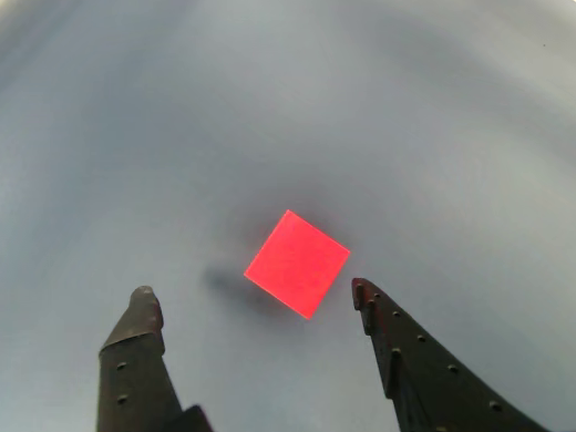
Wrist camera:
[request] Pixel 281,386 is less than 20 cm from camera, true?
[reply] yep
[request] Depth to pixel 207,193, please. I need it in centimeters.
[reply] 17.0
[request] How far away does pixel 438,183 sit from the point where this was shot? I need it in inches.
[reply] 7.3
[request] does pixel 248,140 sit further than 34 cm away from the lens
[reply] nope
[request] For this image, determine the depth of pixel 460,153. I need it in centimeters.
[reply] 19.1
